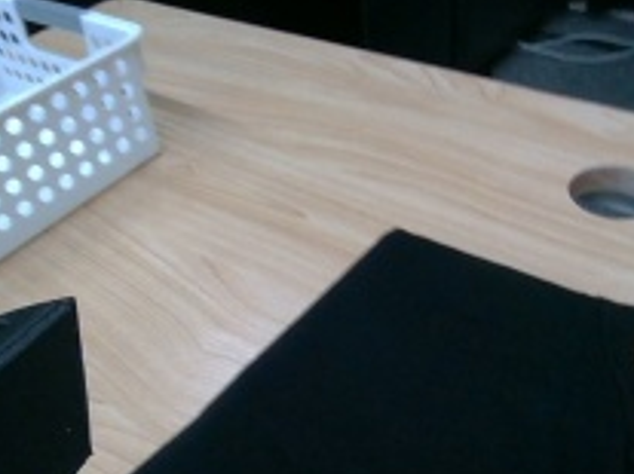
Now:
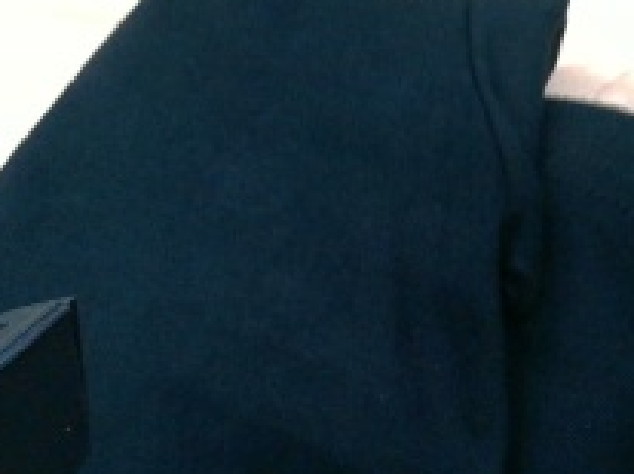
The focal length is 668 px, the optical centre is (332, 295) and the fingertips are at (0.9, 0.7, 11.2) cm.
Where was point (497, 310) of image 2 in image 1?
out of view
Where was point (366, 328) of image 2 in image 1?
out of view
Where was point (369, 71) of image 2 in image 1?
[536, 332]
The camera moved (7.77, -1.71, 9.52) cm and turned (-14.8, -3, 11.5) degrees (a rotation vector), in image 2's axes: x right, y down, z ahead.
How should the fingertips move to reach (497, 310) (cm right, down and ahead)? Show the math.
Same point in image 1: out of view, so can't triangulate
Depth ≈ 12.1 cm
Right of the camera = (x - centre x) × depth / focal length = (497 - 332) × 12.1 / 668 = 3.0 cm
Down from the camera = (y - centre y) × depth / focal length = (310 - 295) × 12.1 / 668 = 0.3 cm
Offset = (right, down, depth) - fingertips = (3.0, 0.3, 12.1) - (0.9, 0.7, 11.2) = (2.1, -0.4, 0.9) cm
Between the fingers? maybe
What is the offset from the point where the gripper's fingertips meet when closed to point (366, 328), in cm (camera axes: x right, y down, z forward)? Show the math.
Same point in image 1: out of view, so can't triangulate
Depth ≈ 12.5 cm
Right of the camera = (x - centre x) × depth / focal length = (366 - 332) × 12.5 / 668 = 0.6 cm
Down from the camera = (y - centre y) × depth / focal length = (328 - 295) × 12.5 / 668 = 0.6 cm
Offset = (right, down, depth) - fingertips = (0.6, 0.6, 12.5) - (0.9, 0.7, 11.2) = (-0.3, -0.1, 1.3) cm
Between the fingers? maybe
